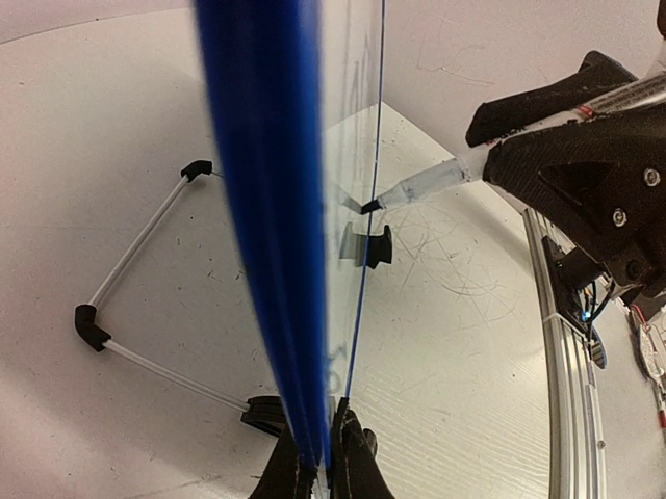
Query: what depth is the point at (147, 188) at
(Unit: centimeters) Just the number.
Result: 23.0
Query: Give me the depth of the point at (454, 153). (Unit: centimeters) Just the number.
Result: 63.1
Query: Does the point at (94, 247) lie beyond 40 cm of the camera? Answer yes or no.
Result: no
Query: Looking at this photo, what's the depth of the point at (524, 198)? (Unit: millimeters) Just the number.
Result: 98
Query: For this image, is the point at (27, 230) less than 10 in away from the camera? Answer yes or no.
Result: yes
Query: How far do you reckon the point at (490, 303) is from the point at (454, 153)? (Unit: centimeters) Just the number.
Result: 37.2
